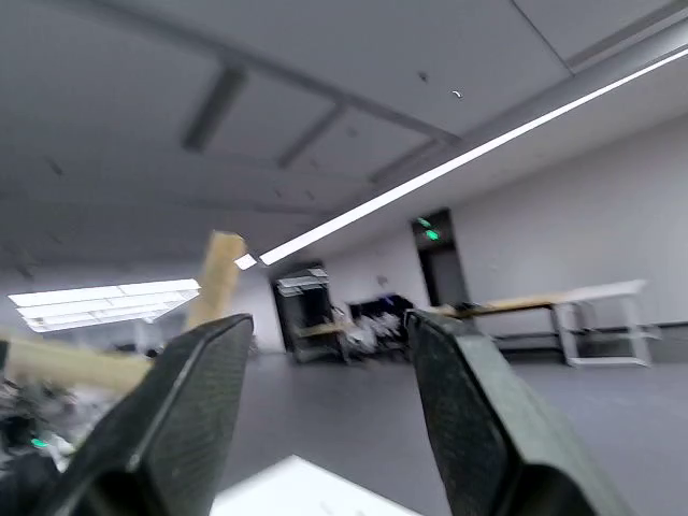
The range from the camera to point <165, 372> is 7 cm.
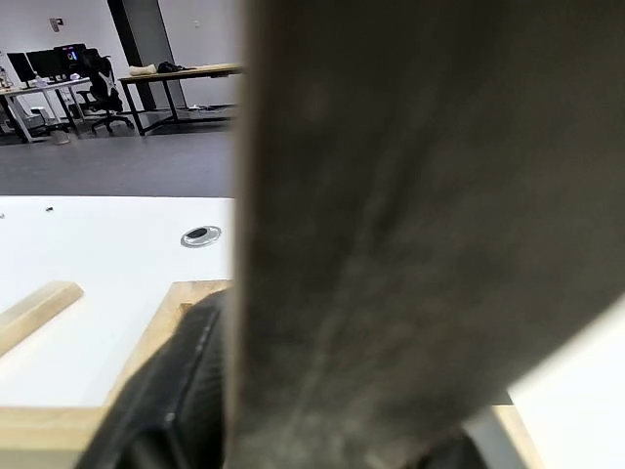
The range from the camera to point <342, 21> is 4 cm.
